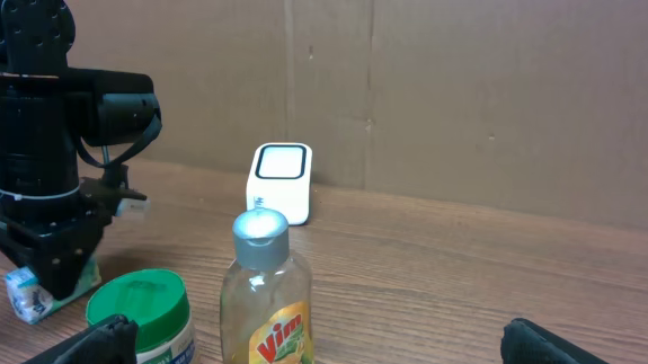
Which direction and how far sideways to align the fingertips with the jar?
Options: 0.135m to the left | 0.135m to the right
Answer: 0.135m to the left
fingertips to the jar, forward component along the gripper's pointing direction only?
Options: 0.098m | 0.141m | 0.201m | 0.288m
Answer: 0.141m
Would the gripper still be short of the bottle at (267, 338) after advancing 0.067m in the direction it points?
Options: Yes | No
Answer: Yes
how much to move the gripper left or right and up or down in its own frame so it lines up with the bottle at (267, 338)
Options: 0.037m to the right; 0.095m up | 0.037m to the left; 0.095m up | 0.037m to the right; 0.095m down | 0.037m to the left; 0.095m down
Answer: 0.037m to the left; 0.095m down
